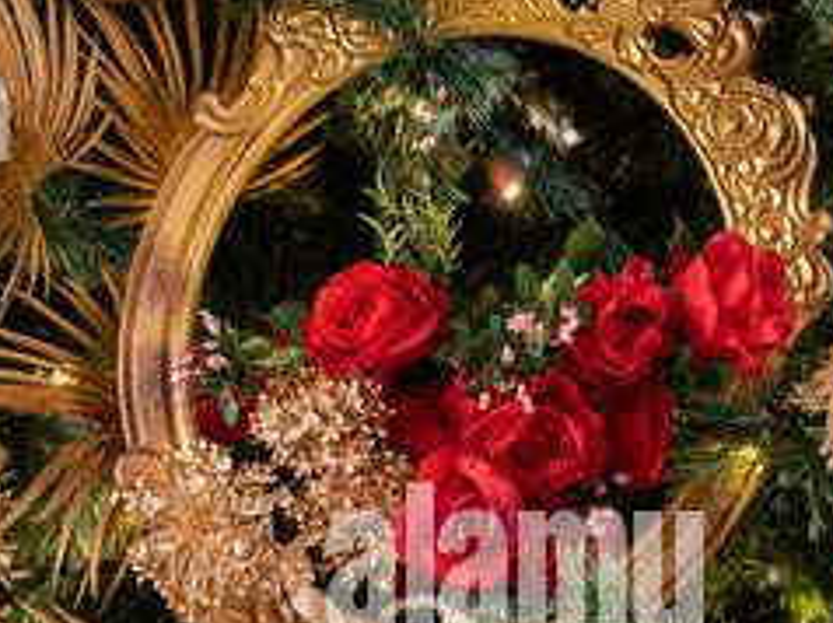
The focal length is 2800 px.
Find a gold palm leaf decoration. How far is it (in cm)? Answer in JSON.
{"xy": [173, 92], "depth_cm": 154.4}
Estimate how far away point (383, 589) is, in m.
1.500
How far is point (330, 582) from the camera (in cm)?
152.0
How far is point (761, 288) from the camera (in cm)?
144.2
